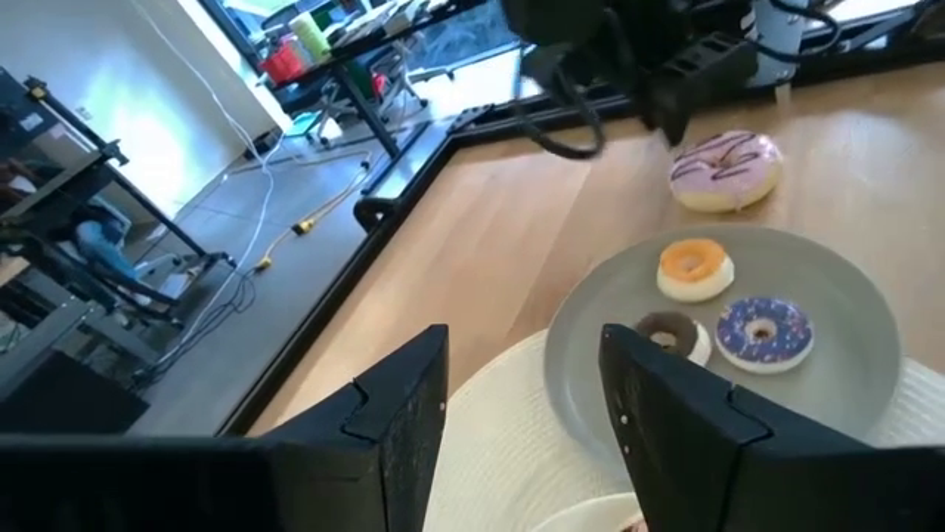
With the orange mini donut seen at (697,266) and the pink donut seen at (727,170) compared, the object at the smaller distance from the fingertips is the orange mini donut.
Relative to the chocolate-iced donut seen at (674,331), the gripper is on the left.
Toward the pink donut seen at (727,170), the chocolate-iced donut seen at (674,331) must move in the image in this vertical direction: up.
